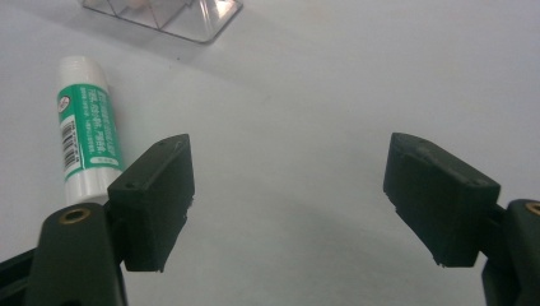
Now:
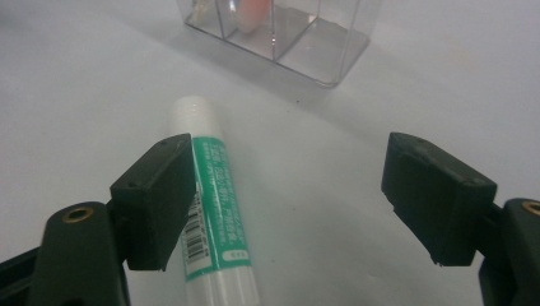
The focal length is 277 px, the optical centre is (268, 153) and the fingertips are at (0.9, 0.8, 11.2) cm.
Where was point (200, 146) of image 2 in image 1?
[78, 90]
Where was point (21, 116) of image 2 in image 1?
out of view
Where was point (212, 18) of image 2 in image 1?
[103, 1]
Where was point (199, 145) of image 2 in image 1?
[76, 90]
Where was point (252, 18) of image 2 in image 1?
out of view
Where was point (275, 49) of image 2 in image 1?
[158, 18]
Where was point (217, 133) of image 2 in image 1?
[98, 83]
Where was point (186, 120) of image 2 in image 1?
[69, 73]
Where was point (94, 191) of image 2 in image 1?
out of view
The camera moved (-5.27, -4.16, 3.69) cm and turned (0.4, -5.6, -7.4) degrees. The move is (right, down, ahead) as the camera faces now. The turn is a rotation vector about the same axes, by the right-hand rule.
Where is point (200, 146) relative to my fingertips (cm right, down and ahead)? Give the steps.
In image 1: (78, 90)
Lens distortion: small
With the camera's turn undone = (78, 90) rotated by (-0.4, 5.6, 7.4) degrees = (124, 75)
Parallax in x = 124 − 200 = -76 px
Pixels from centre = 124 − 268 = -144 px
Depth = (focal length × move right − pixels from centre × move ahead) / parallax = (277 × (-5.27) − (-144) × 3.69) / (-76) = (-1459.79 − (-531.36)) / (-76) = -928.43 / (-76) = 12.2 cm
Right of the camera = (x − centre x) × depth / focal length = (200 − 268) × 12.2 / 277 = -3.0 cm
Down from the camera = (y − centre y) × depth / focal length = (146 − 153) × 12.2 / 277 = -0.3 cm
From the fingertips = (right, down, depth) − fingertips = (-3.0, -0.3, 12.2) − (0.9, 0.8, 11.2) = (-3.9, -1.1, 1.0) cm
Between the fingers? maybe
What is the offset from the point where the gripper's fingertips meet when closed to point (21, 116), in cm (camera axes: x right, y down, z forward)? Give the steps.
In image 1: out of view, so can't triangulate
Estimated depth ≈ 16.4 cm
Right of the camera ≈ -14.8 cm
Down from the camera ≈ -2.2 cm
From the fingertips = (right, down, depth) − fingertips = (-14.8, -2.2, 16.4) − (0.9, 0.8, 11.2) = (-15.7, -3.0, 5.2) cm
Between the fingers? no
